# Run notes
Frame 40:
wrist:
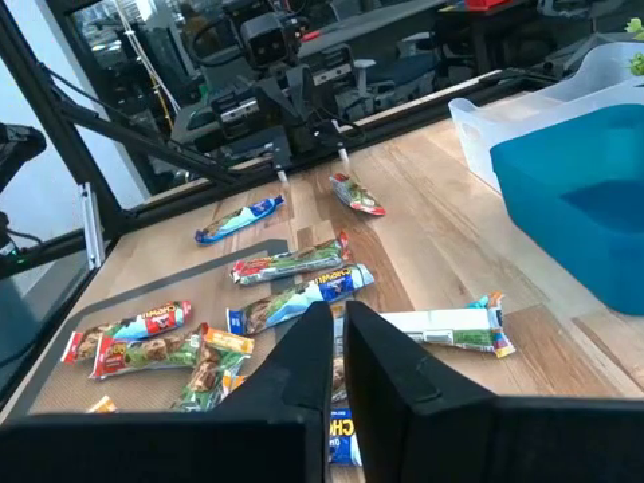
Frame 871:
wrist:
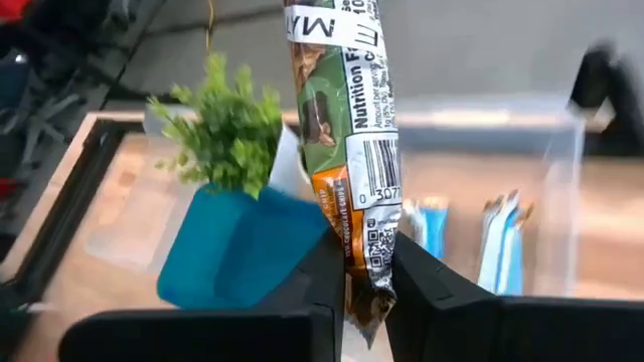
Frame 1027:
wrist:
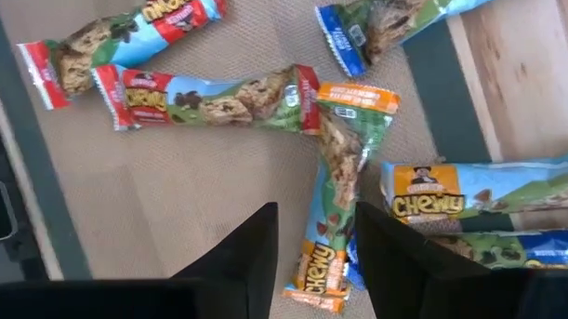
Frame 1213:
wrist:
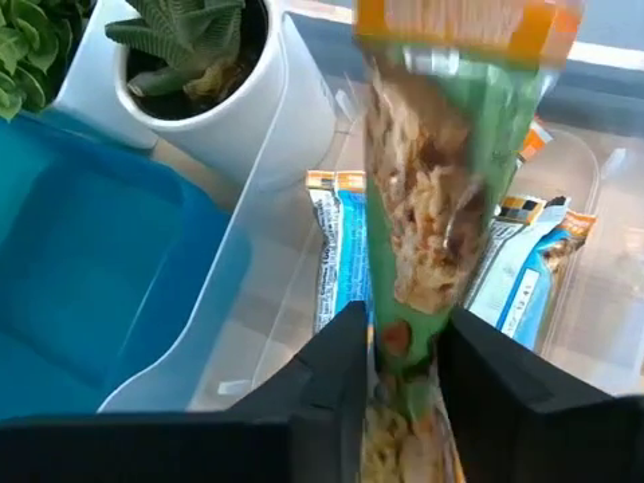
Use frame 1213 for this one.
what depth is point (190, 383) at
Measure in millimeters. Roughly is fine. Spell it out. Two hundred eight millimetres.
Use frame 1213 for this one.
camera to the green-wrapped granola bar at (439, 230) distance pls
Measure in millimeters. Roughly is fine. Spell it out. Seventy-six millimetres.
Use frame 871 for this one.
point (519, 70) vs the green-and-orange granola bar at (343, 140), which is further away Point (519, 70).
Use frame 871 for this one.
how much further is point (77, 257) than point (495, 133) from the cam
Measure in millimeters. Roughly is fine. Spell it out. Two hundred forty millimetres.
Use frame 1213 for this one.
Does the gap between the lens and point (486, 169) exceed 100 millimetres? No.
